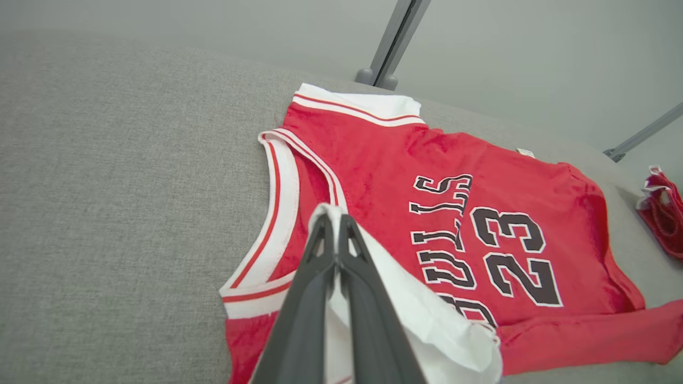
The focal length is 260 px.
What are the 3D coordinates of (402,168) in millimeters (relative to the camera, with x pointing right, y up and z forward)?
(62, 37, 272)

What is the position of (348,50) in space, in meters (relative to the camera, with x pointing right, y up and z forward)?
(0.014, 0.379, 0.636)

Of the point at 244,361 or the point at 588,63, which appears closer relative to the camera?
the point at 244,361

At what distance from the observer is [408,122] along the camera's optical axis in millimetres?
313

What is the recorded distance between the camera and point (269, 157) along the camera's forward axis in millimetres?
224

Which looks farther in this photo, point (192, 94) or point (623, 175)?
point (623, 175)

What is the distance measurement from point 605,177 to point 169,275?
0.704 m

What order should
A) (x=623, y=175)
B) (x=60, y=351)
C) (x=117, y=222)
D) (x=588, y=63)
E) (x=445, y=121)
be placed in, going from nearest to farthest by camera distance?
(x=60, y=351) < (x=117, y=222) < (x=445, y=121) < (x=623, y=175) < (x=588, y=63)

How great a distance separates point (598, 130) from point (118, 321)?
1357mm

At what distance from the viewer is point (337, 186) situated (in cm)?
22.7

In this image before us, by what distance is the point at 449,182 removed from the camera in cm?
27.2

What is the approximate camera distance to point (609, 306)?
0.252 meters

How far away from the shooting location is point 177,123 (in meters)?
0.229

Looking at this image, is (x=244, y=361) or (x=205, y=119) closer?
(x=244, y=361)

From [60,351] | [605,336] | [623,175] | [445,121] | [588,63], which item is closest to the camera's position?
[60,351]

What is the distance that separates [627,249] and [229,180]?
21.09 inches

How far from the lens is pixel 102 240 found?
0.523ft

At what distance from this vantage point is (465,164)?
0.295m

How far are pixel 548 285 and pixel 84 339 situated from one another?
0.357 meters

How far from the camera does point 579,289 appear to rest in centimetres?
25.3

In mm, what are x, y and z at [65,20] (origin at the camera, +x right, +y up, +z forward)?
(-592, 392, 503)

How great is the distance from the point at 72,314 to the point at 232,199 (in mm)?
113

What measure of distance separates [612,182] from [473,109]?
42.7 cm
